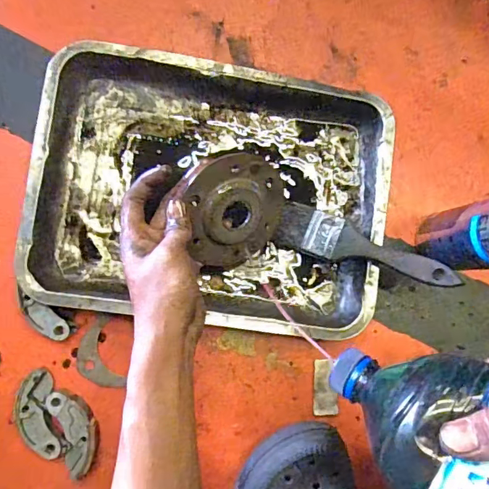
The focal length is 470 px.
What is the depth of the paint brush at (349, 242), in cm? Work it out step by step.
Edge pixels: (277, 225), (463, 281)
Real size parallel to the image plane ≈ 19.2 cm
Apparent size = √((463 − 277)² + (281 − 225)²) = 194 px
Depth = focal length × real size / apparent size = 470 × 19.2 / 194 = 46.5 cm
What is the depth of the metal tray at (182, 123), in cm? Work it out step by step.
Edge pixels: (25, 189), (389, 189)
Real size parallel to the image plane ≈ 36.8 cm
Apparent size = 389 − 25 = 364 px
Depth = focal length × real size / apparent size = 470 × 36.8 / 364 = 47.5 cm
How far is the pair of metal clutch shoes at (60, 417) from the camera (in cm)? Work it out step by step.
Edge pixels: (17, 391), (95, 457)
Real size parallel to the image plane ≈ 10.1 cm
Apparent size = √((95 − 17)² + (457 − 391)²) = 102 px
Depth = focal length × real size / apparent size = 470 × 10.1 / 102 = 46.5 cm
